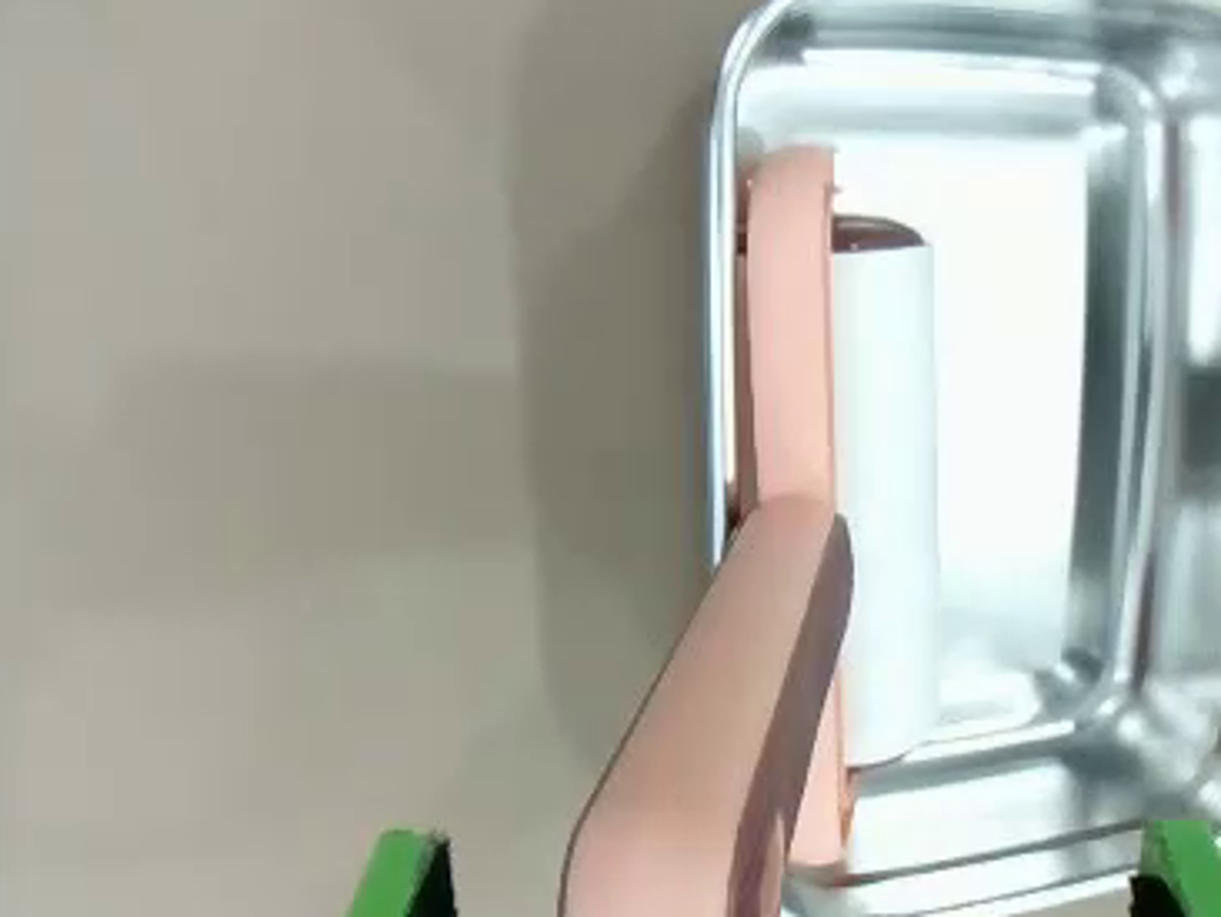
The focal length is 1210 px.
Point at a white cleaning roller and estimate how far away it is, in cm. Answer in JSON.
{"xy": [882, 258], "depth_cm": 20.6}
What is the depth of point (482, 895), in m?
0.269
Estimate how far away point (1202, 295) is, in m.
0.258
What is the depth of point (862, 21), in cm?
21.0
